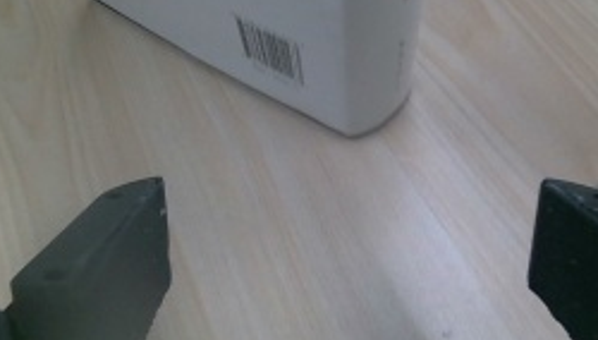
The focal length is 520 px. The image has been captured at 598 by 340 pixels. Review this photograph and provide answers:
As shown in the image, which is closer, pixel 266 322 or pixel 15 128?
pixel 266 322

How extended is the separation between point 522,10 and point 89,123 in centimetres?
18.3

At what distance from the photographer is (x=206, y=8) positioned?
0.598 ft

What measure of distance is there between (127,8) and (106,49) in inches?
0.79

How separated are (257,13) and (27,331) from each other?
0.414 feet

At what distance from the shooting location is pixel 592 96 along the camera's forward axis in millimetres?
191

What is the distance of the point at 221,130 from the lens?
20.0 centimetres

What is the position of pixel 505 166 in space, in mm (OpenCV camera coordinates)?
(72, -1, 181)

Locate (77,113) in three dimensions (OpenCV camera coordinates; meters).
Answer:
(-0.089, -0.023, 0.211)

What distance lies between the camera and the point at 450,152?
186mm

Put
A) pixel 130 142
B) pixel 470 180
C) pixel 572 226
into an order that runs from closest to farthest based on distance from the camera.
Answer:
1. pixel 572 226
2. pixel 470 180
3. pixel 130 142

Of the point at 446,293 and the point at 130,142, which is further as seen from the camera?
the point at 130,142

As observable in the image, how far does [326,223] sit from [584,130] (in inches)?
3.90

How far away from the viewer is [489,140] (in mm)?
186

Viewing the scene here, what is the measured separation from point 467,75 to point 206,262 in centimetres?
12.1

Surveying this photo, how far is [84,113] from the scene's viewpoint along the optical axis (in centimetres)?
21.0

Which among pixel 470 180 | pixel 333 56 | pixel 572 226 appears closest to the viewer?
pixel 572 226

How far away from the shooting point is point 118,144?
201 mm

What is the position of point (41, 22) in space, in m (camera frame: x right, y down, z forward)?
(-0.118, -0.067, 0.240)

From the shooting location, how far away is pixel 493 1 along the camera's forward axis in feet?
0.723

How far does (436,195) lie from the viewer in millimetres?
178

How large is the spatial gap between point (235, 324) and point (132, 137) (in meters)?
0.085

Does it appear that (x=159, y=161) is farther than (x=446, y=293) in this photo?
Yes
